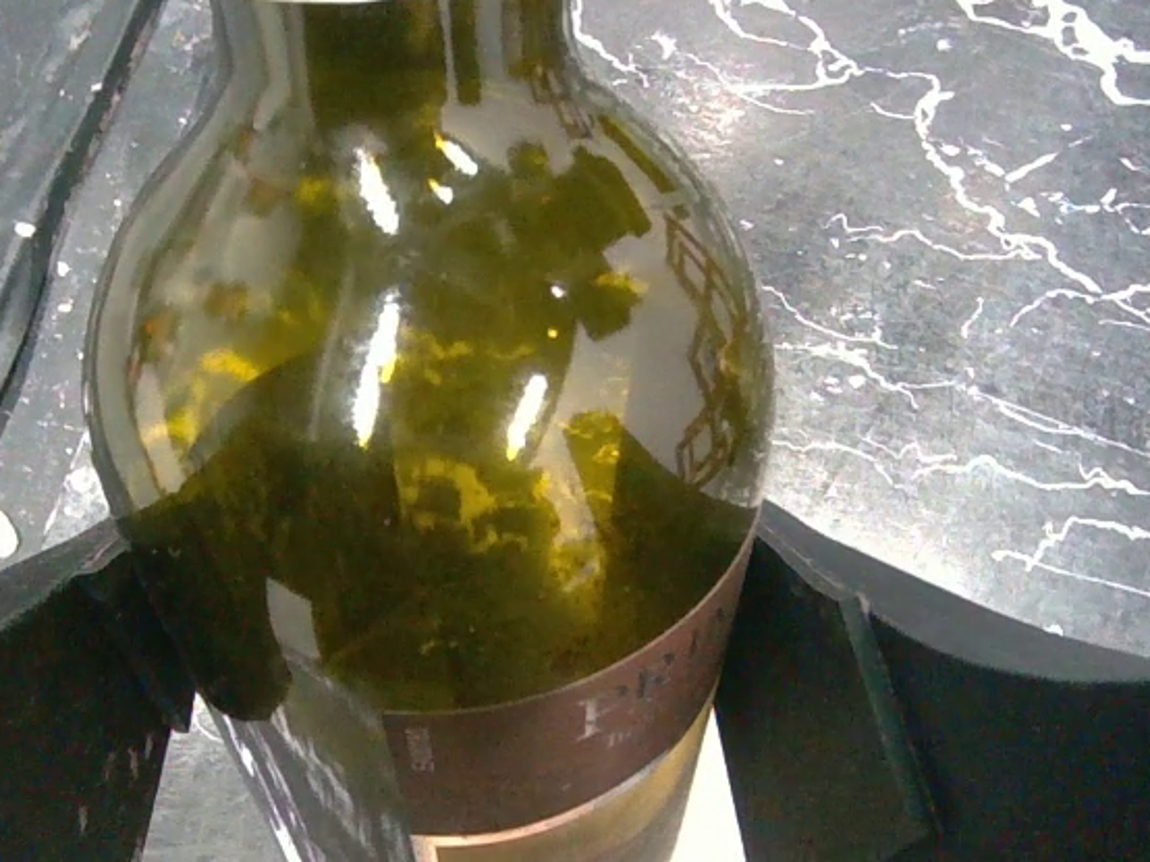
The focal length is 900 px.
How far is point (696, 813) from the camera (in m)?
0.244
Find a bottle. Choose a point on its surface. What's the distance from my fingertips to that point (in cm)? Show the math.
Where the fingertips would meet: at (457, 488), depth ≈ 14.9 cm
Bottle: at (432, 358), depth ≈ 6.9 cm
Ahead = object depth − fingertip depth = 6.9 − 14.9 = -8.0 cm
Right of the fingertips ≈ -0.1 cm
Down from the fingertips ≈ -2.0 cm
Distance = √(ahead² + right² + down²) = √((-8.0)² + (-0.1)² + (-2.0)²) = 8.2 cm
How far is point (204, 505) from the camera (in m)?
0.075
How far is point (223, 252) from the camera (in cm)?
7.3
